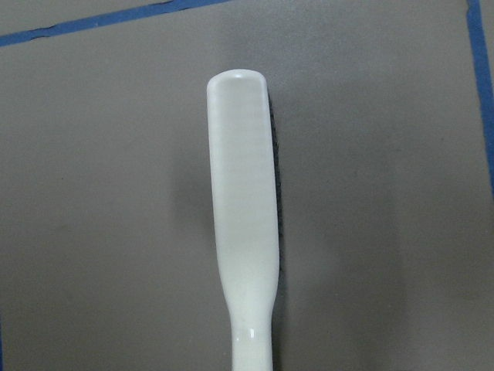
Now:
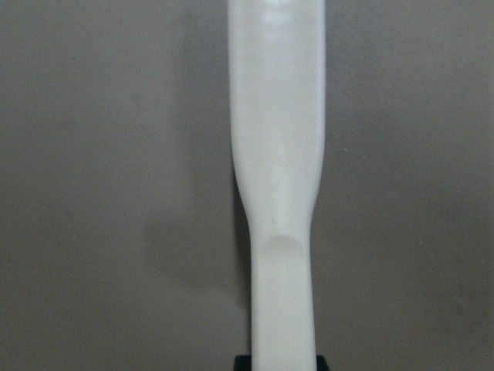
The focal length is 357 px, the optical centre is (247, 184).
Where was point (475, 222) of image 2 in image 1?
[376, 273]
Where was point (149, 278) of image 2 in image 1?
[133, 339]
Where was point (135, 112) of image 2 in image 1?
[109, 213]
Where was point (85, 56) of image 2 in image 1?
[69, 175]
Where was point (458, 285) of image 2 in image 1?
[370, 326]
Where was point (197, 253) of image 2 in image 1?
[166, 317]
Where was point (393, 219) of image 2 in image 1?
[311, 277]
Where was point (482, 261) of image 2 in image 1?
[386, 305]
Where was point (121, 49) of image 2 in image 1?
[94, 166]
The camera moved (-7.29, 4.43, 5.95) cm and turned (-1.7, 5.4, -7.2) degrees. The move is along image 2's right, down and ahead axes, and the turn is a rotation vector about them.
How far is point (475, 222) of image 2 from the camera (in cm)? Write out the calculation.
Same point in image 1: (376, 273)
Lens distortion: small
Corrected for the turn = (376, 273) rotated by (1.7, -5.4, 7.2) degrees = (327, 272)
Disparity in x = 327 - 475 = -148 px
Pixels from centre = 327 - 247 = 80 px
Depth = (focal length × move right - pixels from centre × move ahead) / disparity = (357 × (-7.29) - 80 × 5.95) / (-148) = (-2602.53 - 476) / (-148) = -3078.53 / (-148) = 20.8 cm
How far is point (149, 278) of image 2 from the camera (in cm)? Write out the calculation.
Same point in image 1: (133, 339)
Lens distortion: small
Corrected for the turn = (133, 339) rotated by (1.7, -5.4, 7.2) degrees = (78, 314)
Disparity in x = 78 - 149 = -71 px
Pixels from centre = 78 - 247 = -169 px
Depth = (focal length × move right - pixels from centre × move ahead) / disparity = (357 × (-7.29) - (-169) × 5.95) / (-71) = (-2602.53 - (-1005.55)) / (-71) = -1596.98 / (-71) = 22.5 cm
